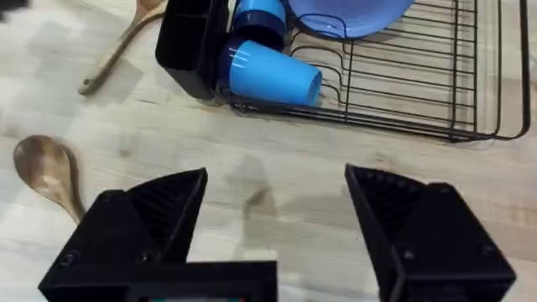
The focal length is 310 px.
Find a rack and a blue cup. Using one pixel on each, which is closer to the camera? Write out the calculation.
Rack: pixel (416, 78), depth: about 48.4 cm
Blue cup: pixel (265, 75), depth: about 37.6 cm
Compare the depths: 37.6 < 48.4
Closer: blue cup
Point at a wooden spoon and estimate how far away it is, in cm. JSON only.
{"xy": [152, 13], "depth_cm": 49.6}
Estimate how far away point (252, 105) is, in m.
0.452
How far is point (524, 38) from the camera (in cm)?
40.5
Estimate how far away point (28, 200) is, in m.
0.442
